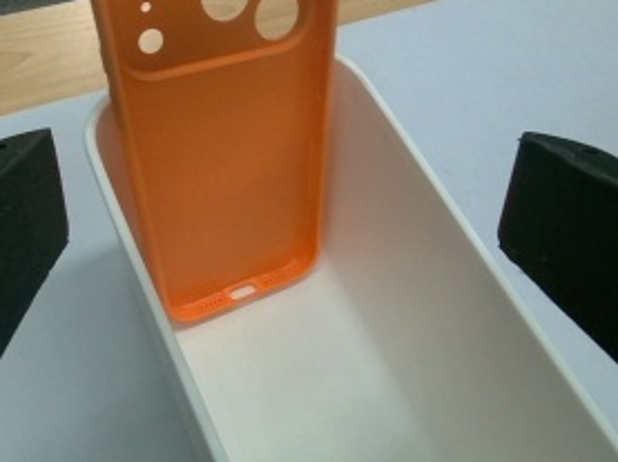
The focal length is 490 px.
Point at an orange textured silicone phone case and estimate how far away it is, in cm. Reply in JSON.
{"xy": [215, 123], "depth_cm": 16.7}
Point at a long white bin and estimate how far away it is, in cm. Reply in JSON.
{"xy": [384, 364], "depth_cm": 20.8}
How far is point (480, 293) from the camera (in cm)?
14.4
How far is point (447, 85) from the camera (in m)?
0.31
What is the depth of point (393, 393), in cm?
20.6
